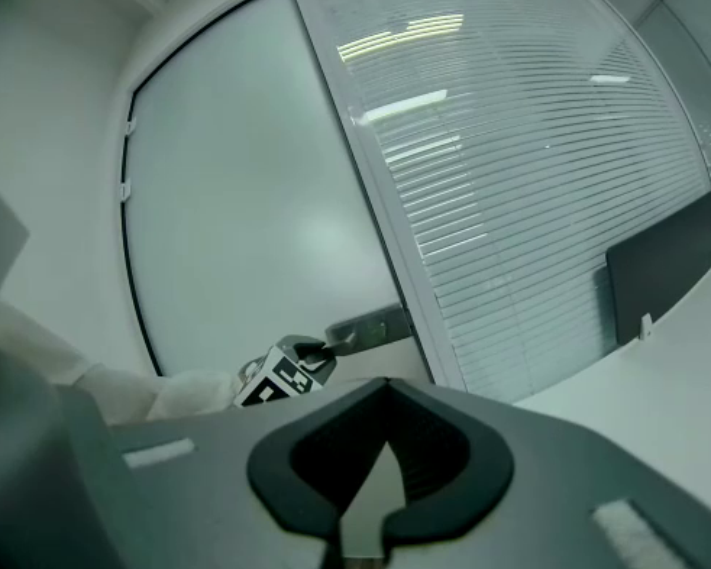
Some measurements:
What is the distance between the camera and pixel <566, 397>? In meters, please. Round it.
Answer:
0.28m.
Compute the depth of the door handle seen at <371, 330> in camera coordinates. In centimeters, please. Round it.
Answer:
41cm.
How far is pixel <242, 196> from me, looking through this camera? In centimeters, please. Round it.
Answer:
48cm.
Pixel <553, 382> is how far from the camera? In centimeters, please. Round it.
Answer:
35cm.
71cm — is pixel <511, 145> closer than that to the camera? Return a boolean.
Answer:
True
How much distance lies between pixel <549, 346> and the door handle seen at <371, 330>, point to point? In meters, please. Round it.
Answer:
0.39m.
